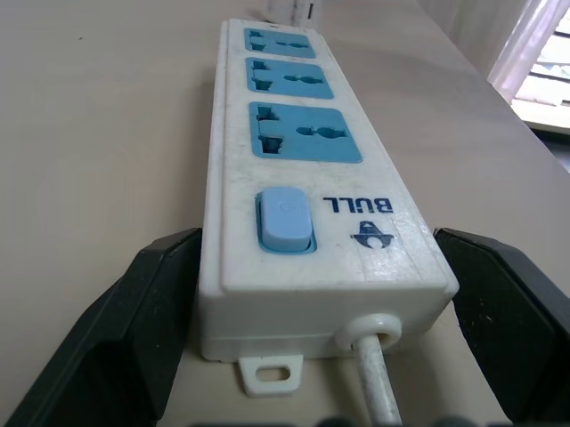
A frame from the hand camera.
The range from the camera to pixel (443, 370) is 0.094 meters.
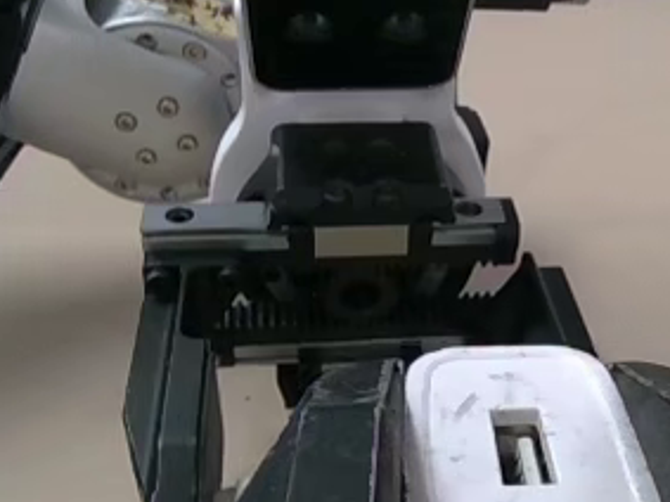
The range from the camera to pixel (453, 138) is 0.210 meters.
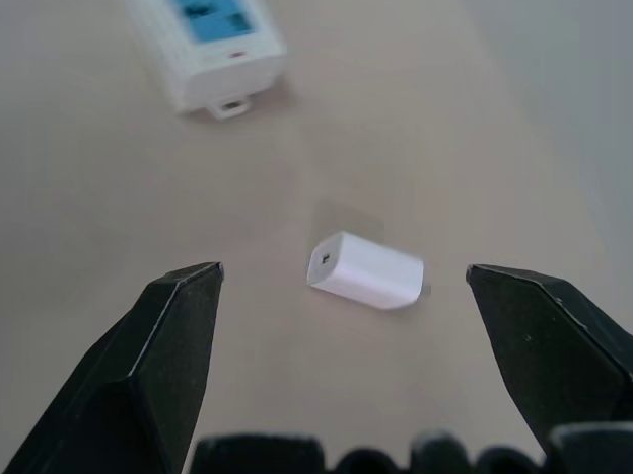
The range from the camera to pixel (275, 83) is 0.237 meters.
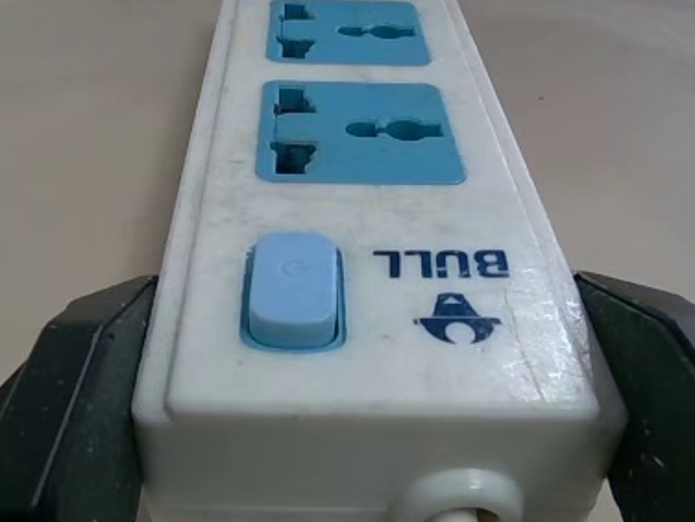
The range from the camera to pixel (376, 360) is 0.085 meters.
